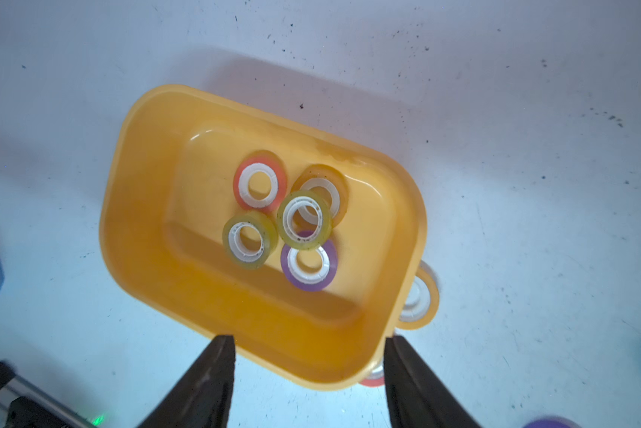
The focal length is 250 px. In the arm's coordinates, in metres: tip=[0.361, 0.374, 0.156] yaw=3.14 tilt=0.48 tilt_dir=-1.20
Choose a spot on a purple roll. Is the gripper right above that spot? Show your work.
Purple roll: pixel (309, 281)
Going straight down, the gripper lands at: (346, 262)
Offset right in the picture: about -0.034 m
Offset up in the picture: about -0.017 m
Picture right, in the arm's axes = (cos(yaw), sin(yaw)) = (cos(3.14), sin(3.14)) = (-1.000, 0.002)
Picture up, in the arm's axes = (-sin(yaw), cos(yaw)) = (-0.002, -1.000)
Move = offset right * picture right + offset up * picture up = -0.034 * (-1.000, 0.002) + (-0.017) * (-0.002, -1.000) = (0.034, 0.017) m
Target = tip + move = (0.361, 0.374) + (0.034, 0.017) = (0.395, 0.391) m
Length of the move = sqrt(0.034^2 + 0.017^2) = 0.038 m
Lined up (within 0.02 m)? 0.038 >= 0.02, so no
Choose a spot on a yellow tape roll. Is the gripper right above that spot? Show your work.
Yellow tape roll: pixel (249, 258)
Going straight down, the gripper lands at: (346, 262)
Offset right in the picture: about -0.089 m
Offset up in the picture: about 0.003 m
Picture right, in the arm's axes = (cos(yaw), sin(yaw)) = (cos(3.14), sin(3.14)) = (-1.000, 0.002)
Picture up, in the arm's axes = (-sin(yaw), cos(yaw)) = (-0.002, -1.000)
Move = offset right * picture right + offset up * picture up = -0.089 * (-1.000, 0.002) + 0.003 * (-0.002, -1.000) = (0.089, -0.003) m
Target = tip + move = (0.361, 0.374) + (0.089, -0.003) = (0.450, 0.371) m
Length of the move = sqrt(0.089^2 + (-0.003)^2) = 0.089 m
Lined up (within 0.02 m)? 0.089 >= 0.02, so no
